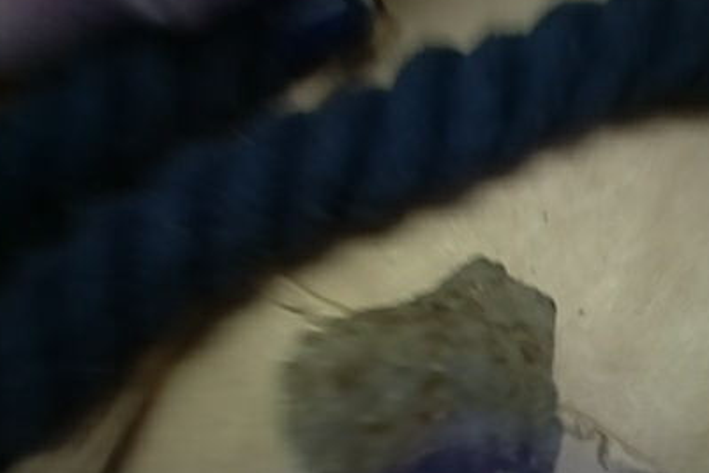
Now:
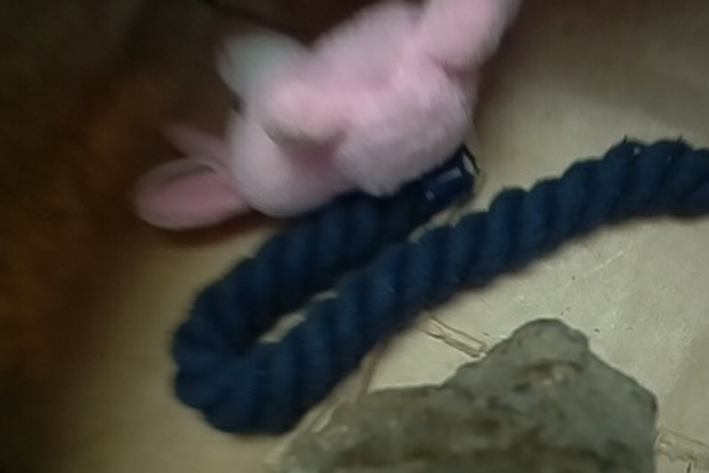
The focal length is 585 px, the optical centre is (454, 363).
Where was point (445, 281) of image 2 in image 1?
[298, 215]
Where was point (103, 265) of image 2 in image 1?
out of view
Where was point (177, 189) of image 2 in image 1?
out of view
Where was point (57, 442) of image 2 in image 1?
out of view
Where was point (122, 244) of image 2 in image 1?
out of view
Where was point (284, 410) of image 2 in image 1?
out of view
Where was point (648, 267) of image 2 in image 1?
[679, 206]
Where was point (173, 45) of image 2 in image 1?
out of view
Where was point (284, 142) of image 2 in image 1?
out of view
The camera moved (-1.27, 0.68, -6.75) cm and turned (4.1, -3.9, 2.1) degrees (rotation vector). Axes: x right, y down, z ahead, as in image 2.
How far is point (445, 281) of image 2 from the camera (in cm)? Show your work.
Same point in image 1: (298, 215)
Lens distortion: small
With the camera's turn undone = (298, 215) rotated by (-4.1, 3.9, -2.1) degrees = (338, 266)
Parallax in x = 338 - 445 = -107 px
Pixels from centre = 338 - 454 = -116 px
Depth = (focal length * move right - pixels from centre * move ahead) / parallax = (585 * (-1.27) - (-116) * (-6.75)) / (-107) = (-742.95 - 783) / (-107) = -1525.95 / (-107) = 14.3 cm
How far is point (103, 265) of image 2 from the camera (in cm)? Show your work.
Same point in image 1: out of view, so can't triangulate
Estimated depth: about 16.4 cm
